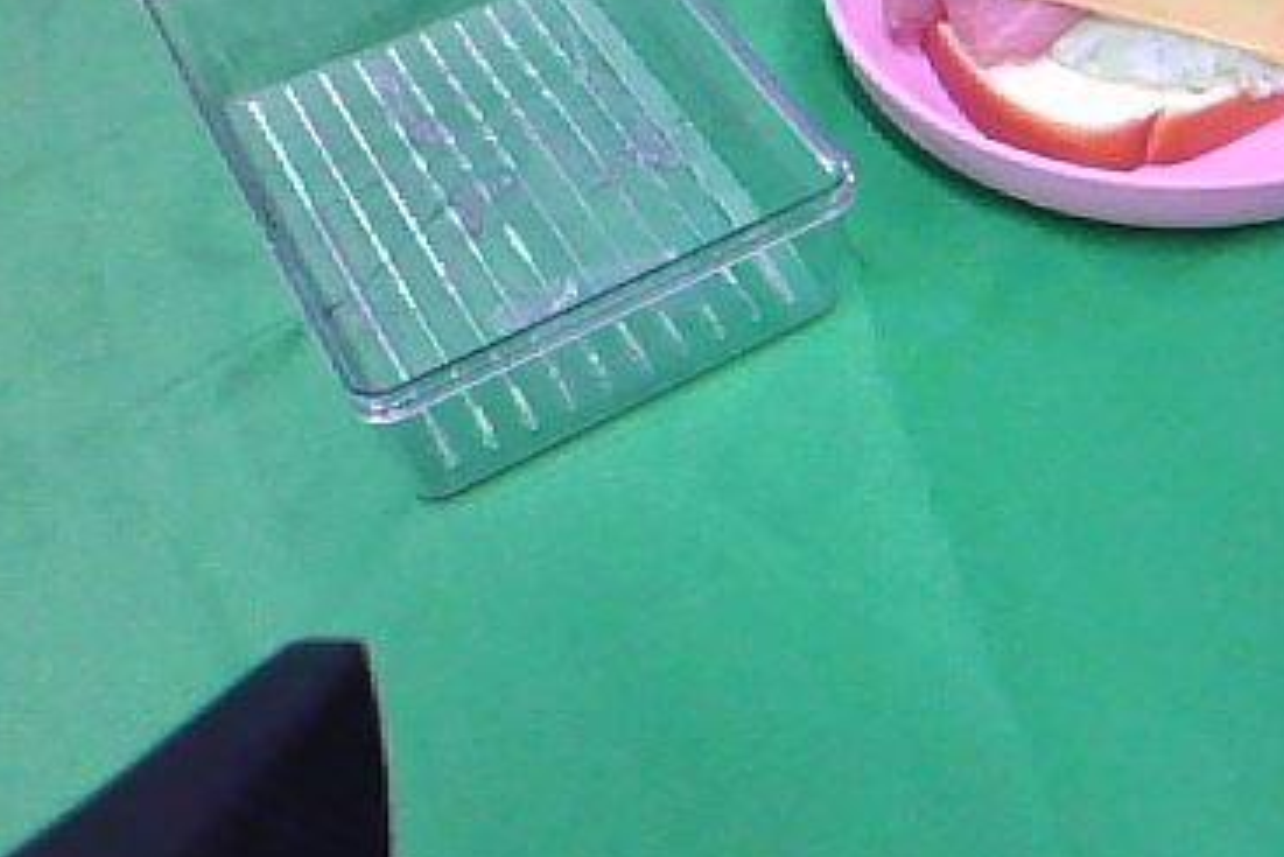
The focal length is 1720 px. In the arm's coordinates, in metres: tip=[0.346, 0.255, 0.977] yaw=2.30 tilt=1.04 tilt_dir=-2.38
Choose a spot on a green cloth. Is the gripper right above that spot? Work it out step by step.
Green cloth: pixel (869, 715)
Spot straight below the gripper: below the image
Offset right in the image ≈ -0.004 m
Offset up in the image ≈ 0.117 m
Image right, in the arm's axes = (cos(yaw), sin(yaw)) = (cos(2.30), sin(2.30)) = (-0.666, 0.746)
Image up, in the arm's axes = (-sin(yaw), cos(yaw)) = (-0.746, -0.666)
Move = offset right × image right + offset up × image up = -0.004 × (-0.666, 0.746) + 0.117 × (-0.746, -0.666) = (-0.085, -0.081) m
New position = tip + move = (0.346, 0.255) + (-0.085, -0.081) = (0.261, 0.174) m
Length of the move = √((-0.085)² + (-0.081)²) = 0.117 m
Lined up (within 0.02 m)? 0.117 ≥ 0.02, so no
